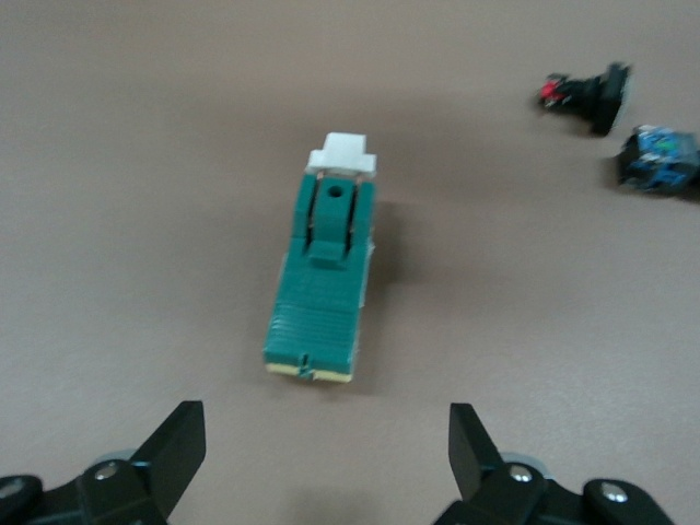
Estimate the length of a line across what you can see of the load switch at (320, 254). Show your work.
Actual size ≈ 4.4 cm
Edge pixels: (287, 249), (368, 262)
Size in the image = √((368 − 287)² + (262 − 249)²) = 82 px
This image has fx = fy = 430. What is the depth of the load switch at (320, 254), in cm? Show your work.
Depth = focal length × actual size ÷ size in the image = 430 × 4.4 ÷ 82 = 23.1 cm
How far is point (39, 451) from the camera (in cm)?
20.0
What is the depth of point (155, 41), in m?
0.380
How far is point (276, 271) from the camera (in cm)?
25.8
